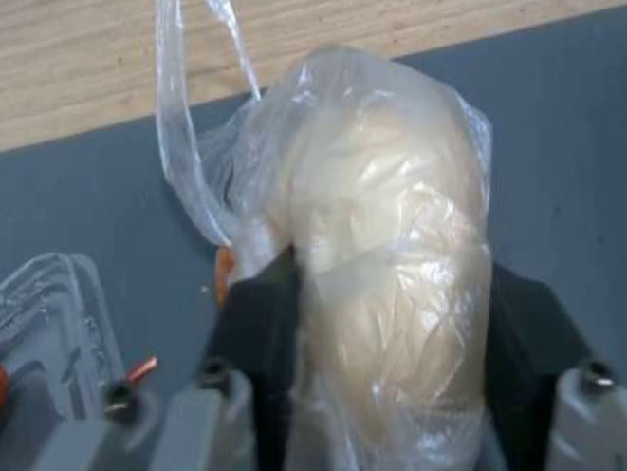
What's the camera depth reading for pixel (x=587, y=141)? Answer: 6.3 inches
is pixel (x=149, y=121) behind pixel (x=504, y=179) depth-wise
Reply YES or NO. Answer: YES
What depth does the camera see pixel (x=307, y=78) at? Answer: 5.3 inches
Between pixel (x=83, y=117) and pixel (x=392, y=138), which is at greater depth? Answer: pixel (x=83, y=117)
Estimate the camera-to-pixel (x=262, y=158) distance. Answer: 5.4 inches
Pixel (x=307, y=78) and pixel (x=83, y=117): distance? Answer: 5.4 inches
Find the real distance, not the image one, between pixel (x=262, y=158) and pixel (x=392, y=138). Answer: 1.7 inches
